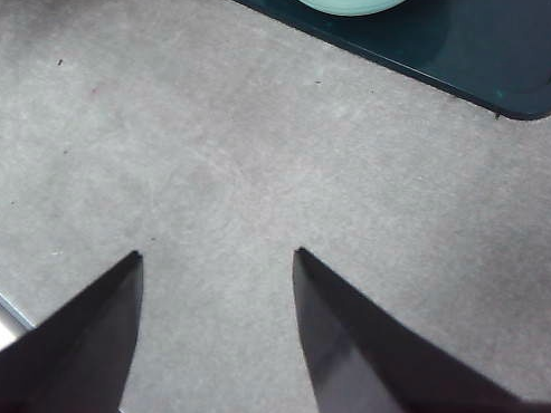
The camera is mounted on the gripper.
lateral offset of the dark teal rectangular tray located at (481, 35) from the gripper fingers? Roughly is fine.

right 156 millimeters

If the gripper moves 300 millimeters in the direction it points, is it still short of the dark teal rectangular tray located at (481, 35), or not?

no

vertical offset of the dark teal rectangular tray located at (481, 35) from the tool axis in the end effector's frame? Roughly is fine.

up 25 millimeters

